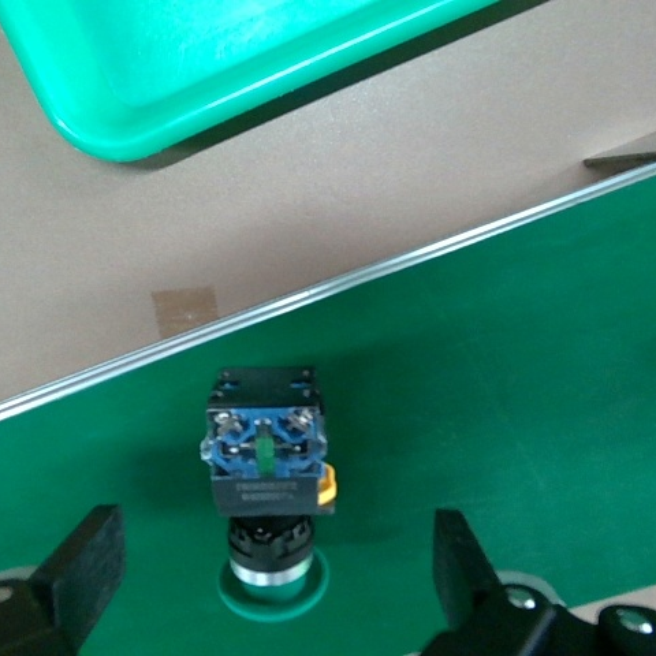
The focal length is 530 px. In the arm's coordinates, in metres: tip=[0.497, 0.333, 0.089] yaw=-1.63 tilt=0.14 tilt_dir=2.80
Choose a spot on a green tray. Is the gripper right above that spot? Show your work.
Green tray: at (131, 78)
Spot straight below the gripper: (284, 522)
Gap right in the picture ≈ -0.068 m
Gap up in the picture ≈ 0.147 m
Picture right, in the arm's axes = (cos(yaw), sin(yaw)) = (cos(-1.63), sin(-1.63)) = (-0.059, -0.998)
Picture up, in the arm's axes = (-sin(yaw), cos(yaw)) = (0.998, -0.059)
Move = gap right × picture right + gap up × picture up = -0.068 × (-0.059, -0.998) + 0.147 × (0.998, -0.059) = (0.151, 0.059) m
Target = tip + move = (0.497, 0.333) + (0.151, 0.059) = (0.648, 0.392) m
Length of the move = √(0.151² + 0.059²) = 0.162 m
Lined up (within 0.02 m)? 0.162 ≥ 0.02, so no
